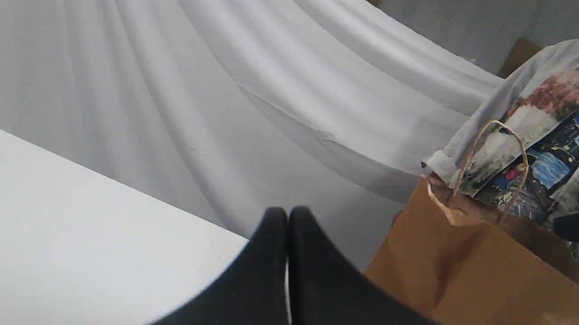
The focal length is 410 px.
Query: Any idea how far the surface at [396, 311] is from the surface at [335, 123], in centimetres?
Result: Around 100.6 cm, point to point.
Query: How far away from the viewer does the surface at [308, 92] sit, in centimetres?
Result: It's roughly 106.7 cm from the lens.
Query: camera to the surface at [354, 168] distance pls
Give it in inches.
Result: It's 40.9 in away.
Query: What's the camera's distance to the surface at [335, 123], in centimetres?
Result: Looks like 106.2 cm.
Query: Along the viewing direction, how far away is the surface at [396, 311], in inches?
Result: Close to 2.5 in.
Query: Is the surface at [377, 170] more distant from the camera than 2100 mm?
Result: No
